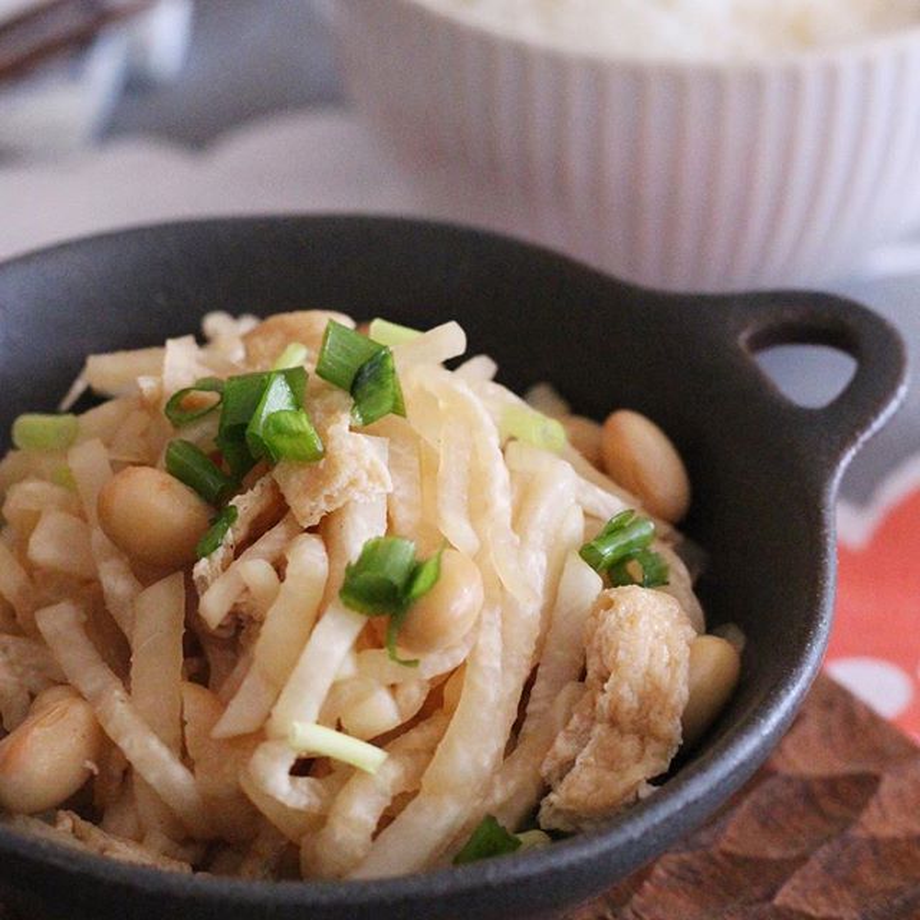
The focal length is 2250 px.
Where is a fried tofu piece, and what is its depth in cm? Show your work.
Location: (620, 710)
Edges: (580, 828), (660, 592)
Size in the image = sqrt((660 - 580)**2 + (828 - 592)**2) = 249 px
True size ~ 2.8 cm
Distance from the camera = focal length * true size / size in the image = 2250 * 2.8 / 249 = 25.3 cm
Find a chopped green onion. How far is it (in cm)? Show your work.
Location: (388, 584)
Edges: (390, 659), (393, 536)
Size in the image = sqrt((393 - 390)**2 + (659 - 536)**2) = 123 px
True size ~ 1.4 cm
Distance from the camera = focal length * true size / size in the image = 2250 * 1.4 / 123 = 25.6 cm
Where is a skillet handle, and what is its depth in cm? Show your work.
Location: (837, 334)
Edges: (768, 293), (877, 429)
Size in the image = sqrt((877 - 768)**2 + (429 - 293)**2) = 174 px
True size ~ 2.3 cm
Distance from the camera = focal length * true size / size in the image = 2250 * 2.3 / 174 = 29.7 cm
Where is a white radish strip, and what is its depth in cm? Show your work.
Location: (476, 706)
Edges: (401, 873), (568, 485)
Size in the image = sqrt((568 - 401)**2 + (873 - 485)**2) = 422 px
True size ~ 4.7 cm
Distance from the camera = focal length * true size / size in the image = 2250 * 4.7 / 422 = 25.1 cm
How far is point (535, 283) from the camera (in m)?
0.317
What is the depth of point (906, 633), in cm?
33.2
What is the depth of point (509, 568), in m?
0.263
